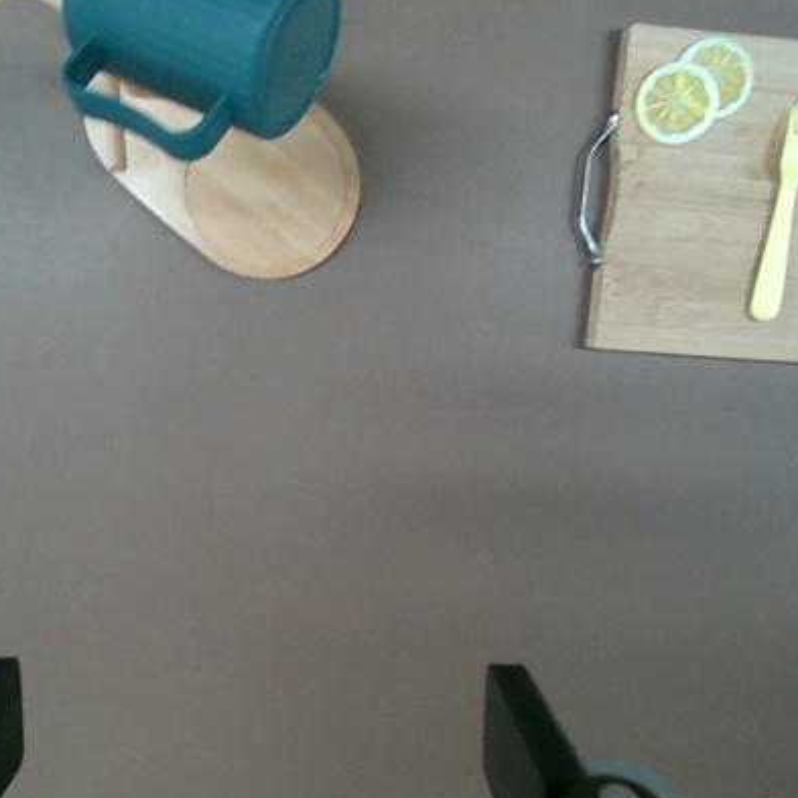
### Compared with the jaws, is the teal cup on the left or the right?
Left

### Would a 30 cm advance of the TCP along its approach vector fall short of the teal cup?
No

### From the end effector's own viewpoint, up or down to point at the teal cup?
Up

